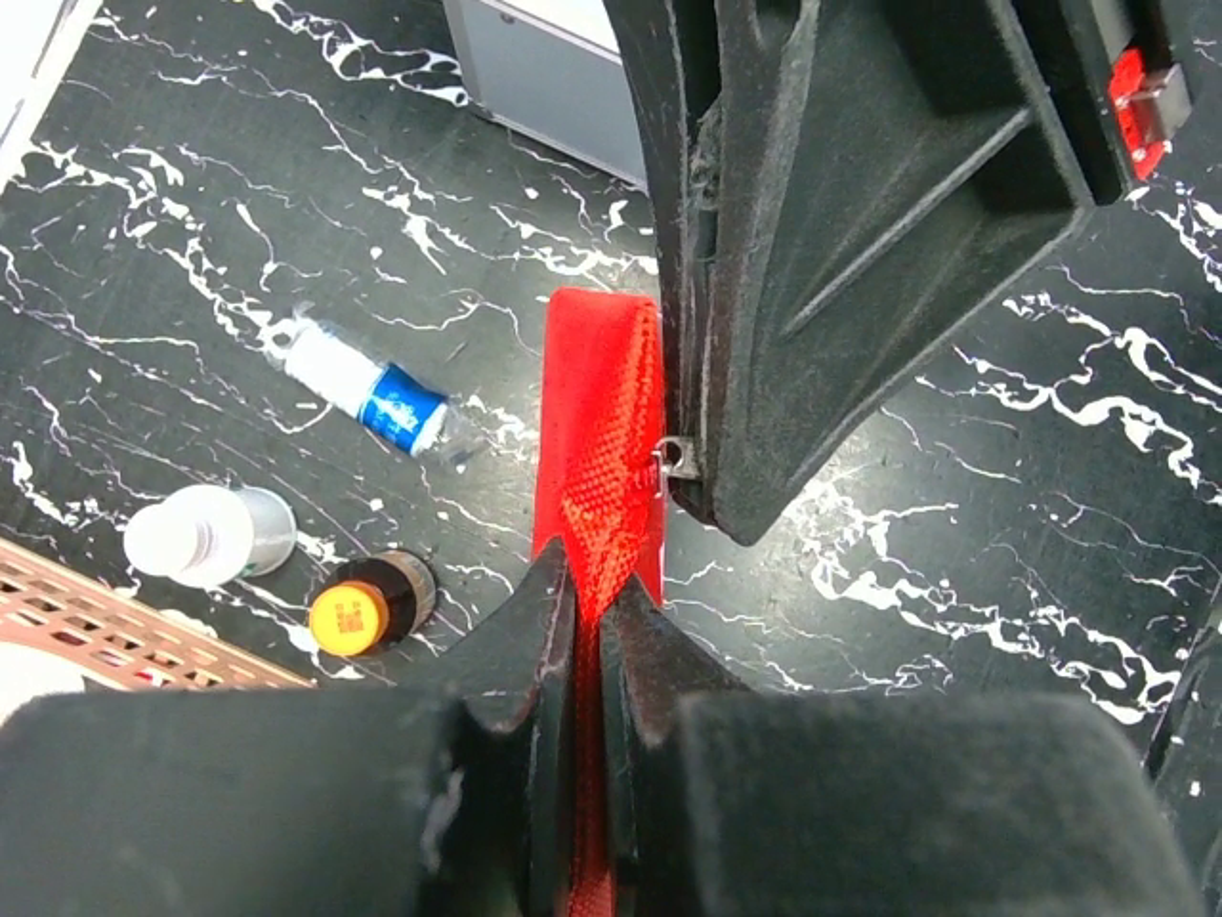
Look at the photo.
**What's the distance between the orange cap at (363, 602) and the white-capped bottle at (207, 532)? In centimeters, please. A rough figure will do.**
7 cm

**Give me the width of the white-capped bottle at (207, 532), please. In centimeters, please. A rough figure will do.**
5 cm

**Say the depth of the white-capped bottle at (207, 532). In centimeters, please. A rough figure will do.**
31 cm

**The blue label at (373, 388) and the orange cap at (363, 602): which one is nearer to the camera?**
the orange cap

